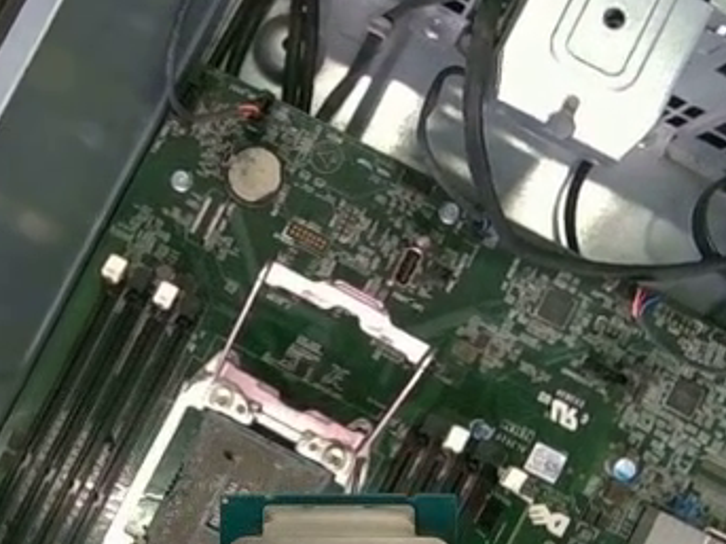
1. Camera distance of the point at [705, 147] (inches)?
Roughly 13.3 inches
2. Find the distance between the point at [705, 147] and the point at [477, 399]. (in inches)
Roughly 5.2 inches
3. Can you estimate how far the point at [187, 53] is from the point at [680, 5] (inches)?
Roughly 6.5 inches
